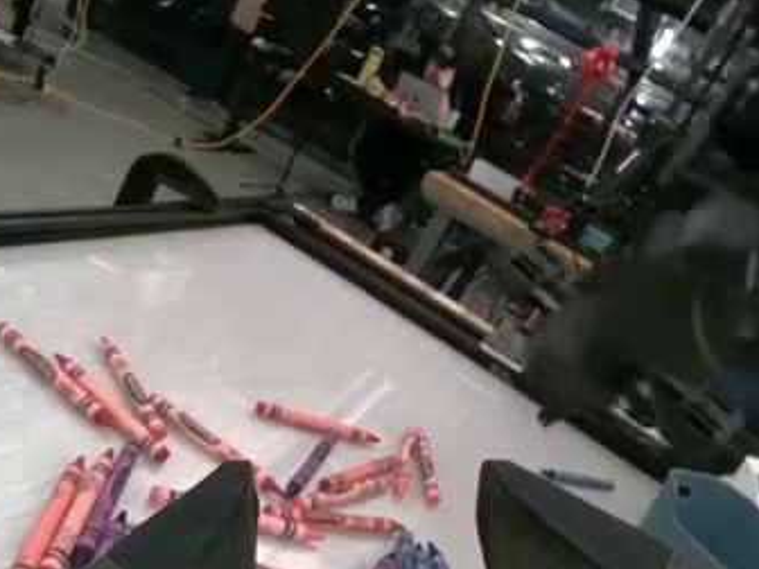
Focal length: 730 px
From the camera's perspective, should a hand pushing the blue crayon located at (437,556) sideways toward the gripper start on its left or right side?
right

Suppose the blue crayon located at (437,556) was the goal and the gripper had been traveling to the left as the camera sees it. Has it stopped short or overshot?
overshot

